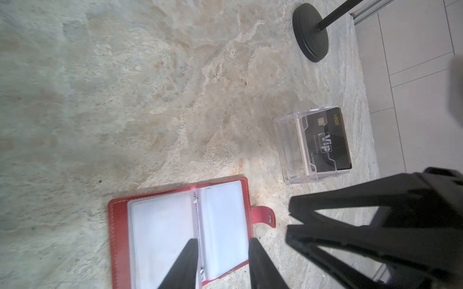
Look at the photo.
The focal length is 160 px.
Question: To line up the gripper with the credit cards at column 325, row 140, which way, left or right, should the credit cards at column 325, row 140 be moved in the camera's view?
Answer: left

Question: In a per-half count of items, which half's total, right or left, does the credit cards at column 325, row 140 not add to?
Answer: left

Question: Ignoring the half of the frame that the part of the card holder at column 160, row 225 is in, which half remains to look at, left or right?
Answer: right

